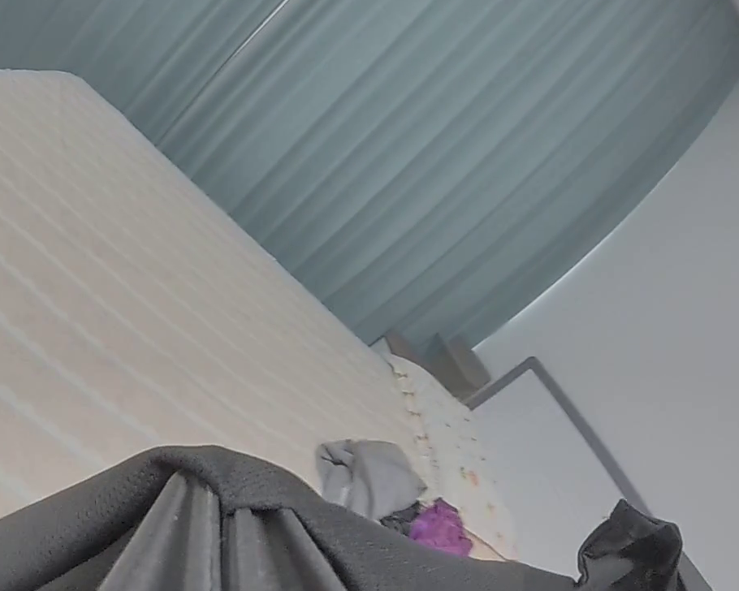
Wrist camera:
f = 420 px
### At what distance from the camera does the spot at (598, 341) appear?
1678 millimetres

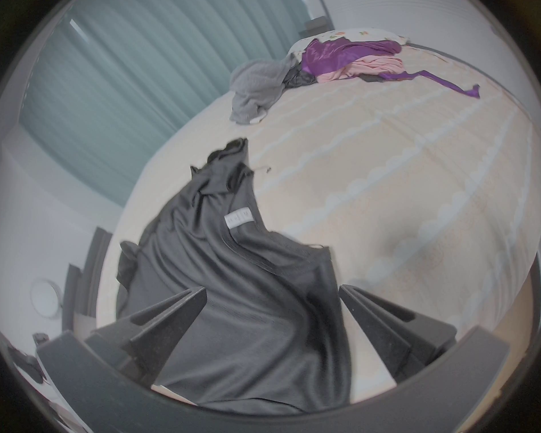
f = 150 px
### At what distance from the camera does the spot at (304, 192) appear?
166 millimetres

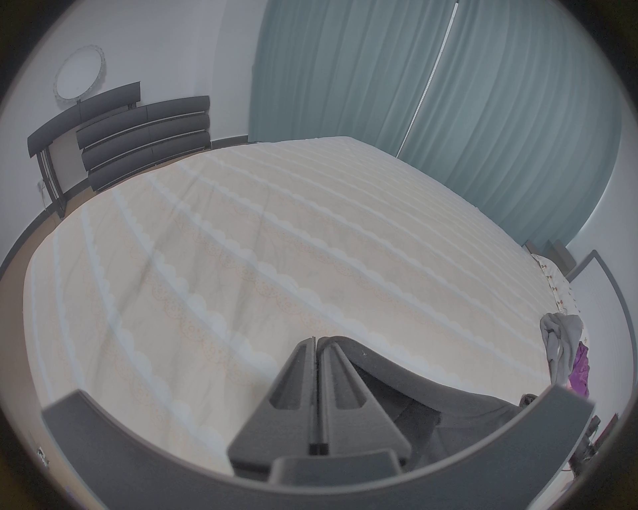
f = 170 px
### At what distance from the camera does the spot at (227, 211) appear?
232 millimetres

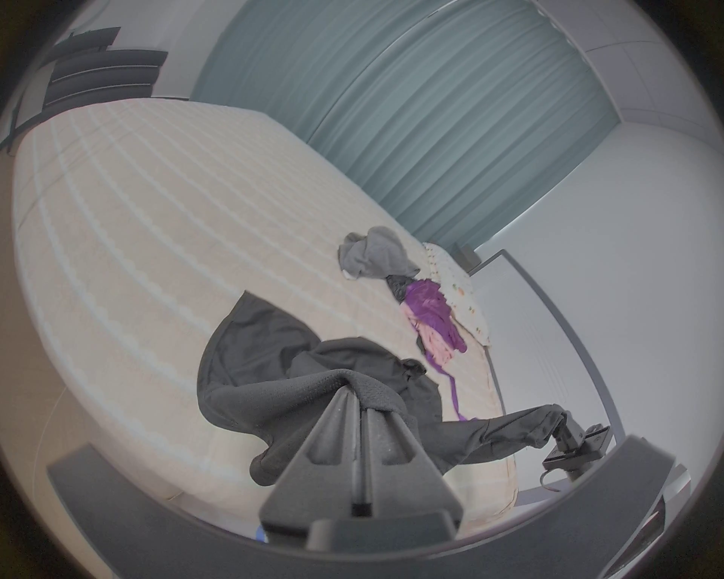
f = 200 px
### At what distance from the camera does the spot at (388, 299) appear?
582 millimetres

